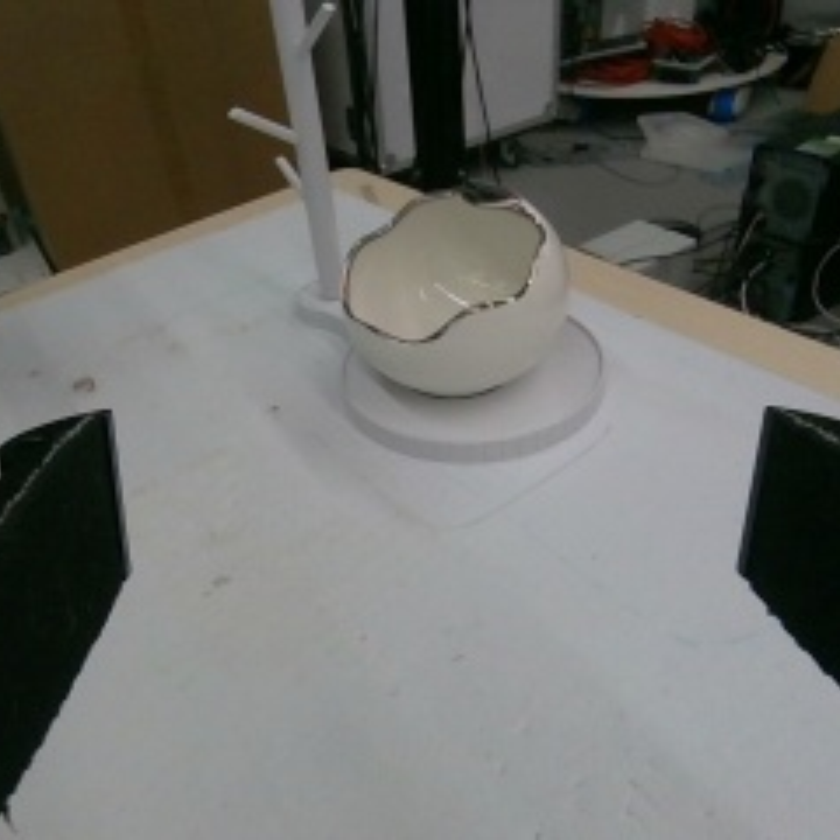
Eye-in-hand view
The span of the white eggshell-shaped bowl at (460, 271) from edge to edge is 129 mm.
